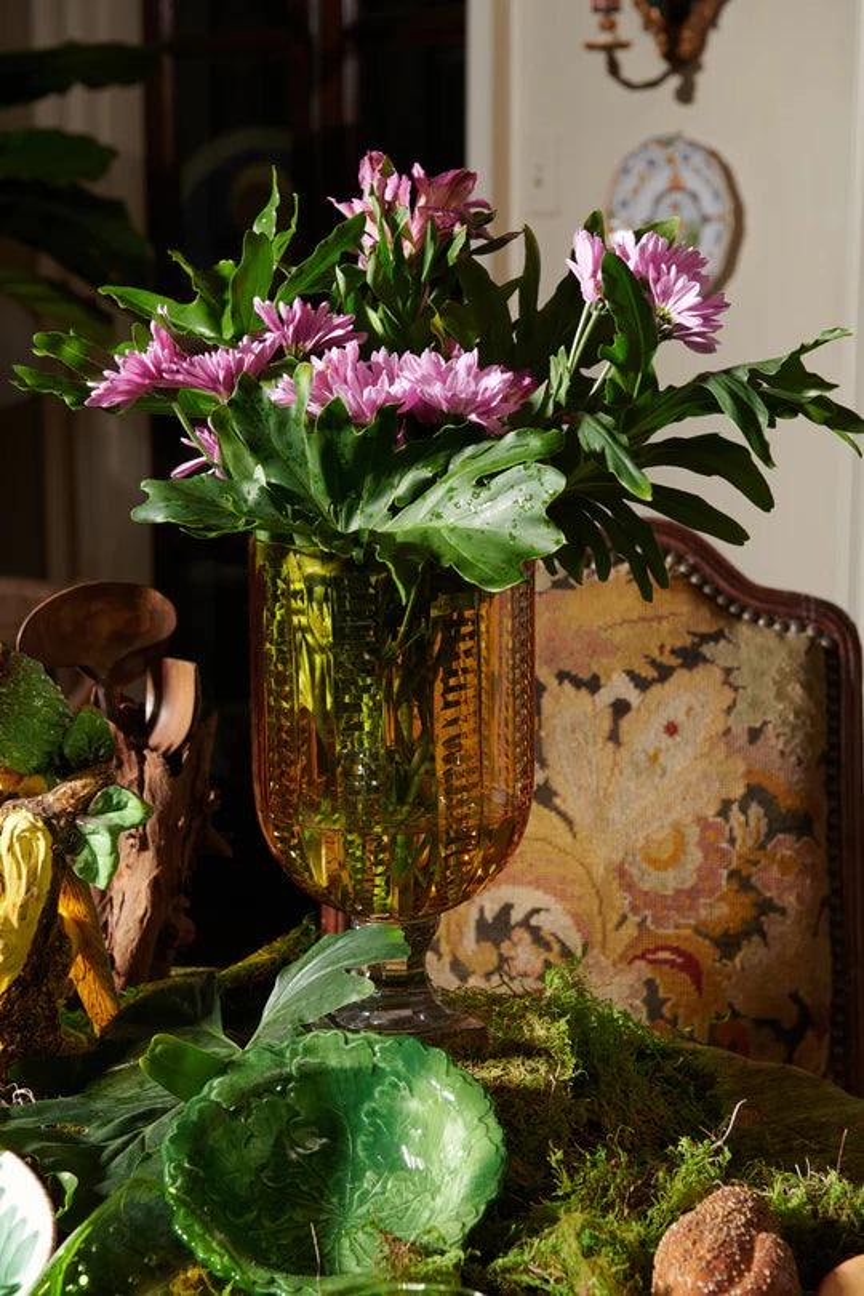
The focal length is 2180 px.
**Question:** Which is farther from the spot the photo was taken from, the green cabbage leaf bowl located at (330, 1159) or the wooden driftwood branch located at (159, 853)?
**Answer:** the wooden driftwood branch

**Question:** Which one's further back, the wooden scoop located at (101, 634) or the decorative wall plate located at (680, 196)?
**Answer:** the decorative wall plate

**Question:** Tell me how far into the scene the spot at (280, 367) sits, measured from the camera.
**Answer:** 127 cm

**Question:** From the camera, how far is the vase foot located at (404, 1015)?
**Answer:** 137 cm

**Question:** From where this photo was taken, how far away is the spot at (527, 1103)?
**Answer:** 132 cm

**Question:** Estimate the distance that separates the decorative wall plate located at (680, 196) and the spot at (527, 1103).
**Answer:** 212 cm

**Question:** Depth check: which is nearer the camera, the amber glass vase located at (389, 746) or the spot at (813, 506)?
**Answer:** the amber glass vase located at (389, 746)

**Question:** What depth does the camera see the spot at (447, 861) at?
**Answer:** 133 cm

